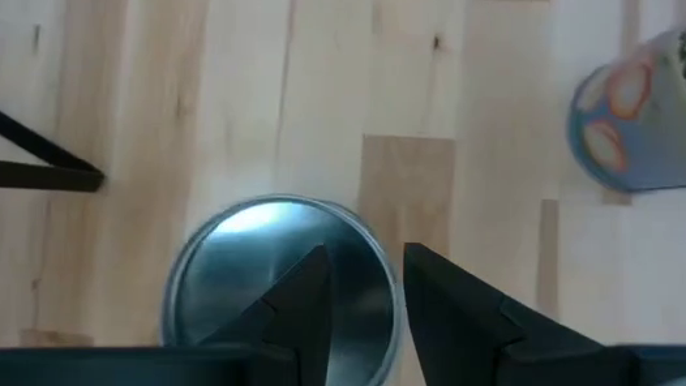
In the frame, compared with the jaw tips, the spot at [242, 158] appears higher.
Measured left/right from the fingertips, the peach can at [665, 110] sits 10.7 cm right.
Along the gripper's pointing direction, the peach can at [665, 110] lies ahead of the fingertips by 4.9 cm.
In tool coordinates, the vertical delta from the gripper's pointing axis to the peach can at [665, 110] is 3.2 cm up.
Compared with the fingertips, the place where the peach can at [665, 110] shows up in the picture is higher.
